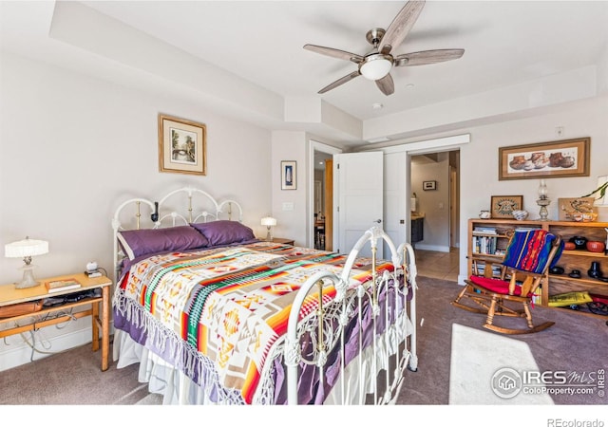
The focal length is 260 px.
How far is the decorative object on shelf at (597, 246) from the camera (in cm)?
283.6
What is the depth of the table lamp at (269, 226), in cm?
358.6
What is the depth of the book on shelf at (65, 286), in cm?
183.8
